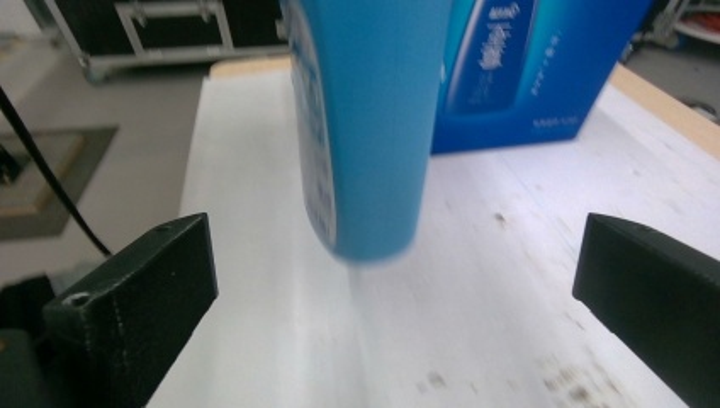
how far apart the surface at [61, 376] and the surface at [484, 63]
Tell me briefly. Answer: 0.311 m or so.
Along the viewing direction, how far away is the surface at [167, 274]? Answer in a sentence. Answer: That's 0.074 m.
Relative to the camera, is the surface at [484, 63] farther off than the surface at [423, 308]? Answer: Yes.
Give the depth of the surface at [286, 305] relative to the camera. Answer in a sentence. Answer: The surface at [286, 305] sits about 0.246 m away.
i need the depth for the surface at [703, 230]
Tell me briefly. Answer: 0.293 m or so.
What distance is the surface at [36, 264] from the camera at? Answer in a sentence. Answer: Its depth is about 1.063 m.
